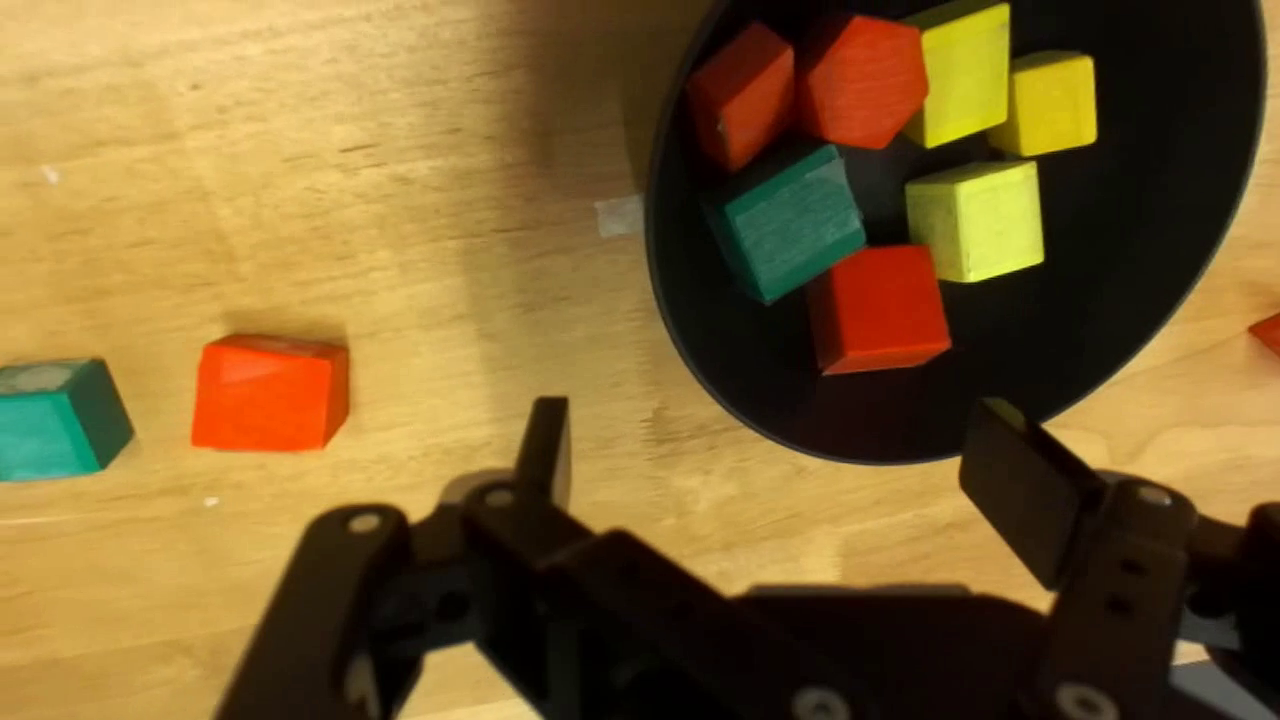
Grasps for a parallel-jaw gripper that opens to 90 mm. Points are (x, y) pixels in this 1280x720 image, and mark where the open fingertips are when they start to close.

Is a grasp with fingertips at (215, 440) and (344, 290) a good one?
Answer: Yes

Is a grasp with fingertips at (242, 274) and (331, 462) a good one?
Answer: Yes

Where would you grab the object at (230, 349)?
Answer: [[175, 307], [382, 437]]

